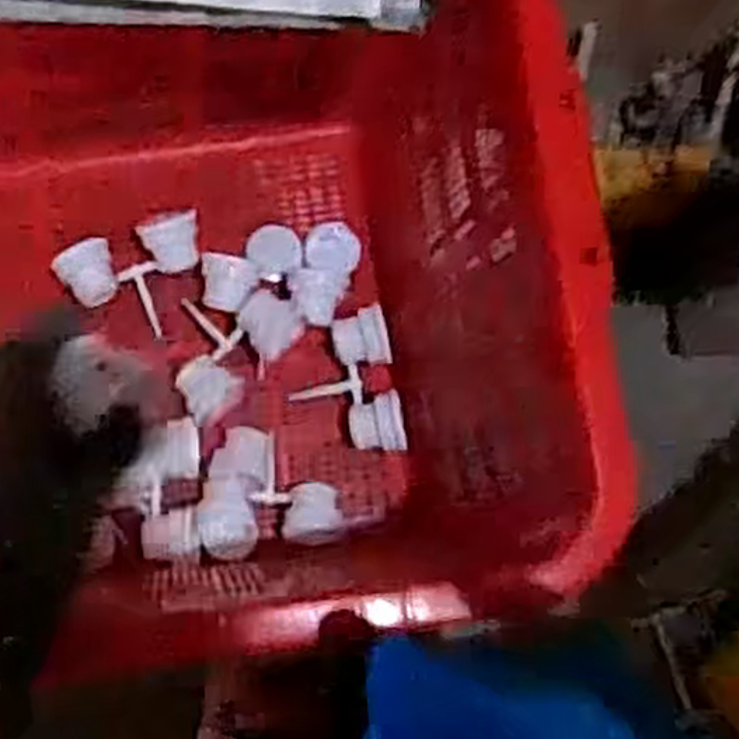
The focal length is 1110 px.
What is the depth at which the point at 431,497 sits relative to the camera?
0.822 m

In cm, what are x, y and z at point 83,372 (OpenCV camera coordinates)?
(-12.1, 0.1, 46.1)

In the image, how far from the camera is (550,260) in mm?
651

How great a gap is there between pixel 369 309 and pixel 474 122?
0.189 m

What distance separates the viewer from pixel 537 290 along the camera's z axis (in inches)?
26.15

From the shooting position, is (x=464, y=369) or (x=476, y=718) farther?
(x=464, y=369)

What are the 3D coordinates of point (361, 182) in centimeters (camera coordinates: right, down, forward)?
(-1.1, -14.1, 90.1)

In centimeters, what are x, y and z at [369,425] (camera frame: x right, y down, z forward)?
(-0.2, 4.5, 85.8)

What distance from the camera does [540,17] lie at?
0.668 meters

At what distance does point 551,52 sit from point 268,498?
36.6 cm

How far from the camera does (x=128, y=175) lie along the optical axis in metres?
0.899

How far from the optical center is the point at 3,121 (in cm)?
86.8

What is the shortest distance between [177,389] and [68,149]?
8.44 inches

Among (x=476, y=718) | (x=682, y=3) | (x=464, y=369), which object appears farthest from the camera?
(x=682, y=3)

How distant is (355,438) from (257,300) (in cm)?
12.9

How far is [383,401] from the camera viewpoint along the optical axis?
0.863m

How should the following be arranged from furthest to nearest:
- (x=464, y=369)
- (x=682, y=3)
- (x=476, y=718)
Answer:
(x=682, y=3), (x=464, y=369), (x=476, y=718)

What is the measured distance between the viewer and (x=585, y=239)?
0.646m

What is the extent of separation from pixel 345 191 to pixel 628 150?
0.215m

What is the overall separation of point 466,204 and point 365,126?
0.570 feet

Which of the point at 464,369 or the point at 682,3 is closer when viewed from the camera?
the point at 464,369

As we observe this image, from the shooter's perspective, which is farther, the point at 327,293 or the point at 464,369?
the point at 327,293

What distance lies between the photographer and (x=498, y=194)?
705mm
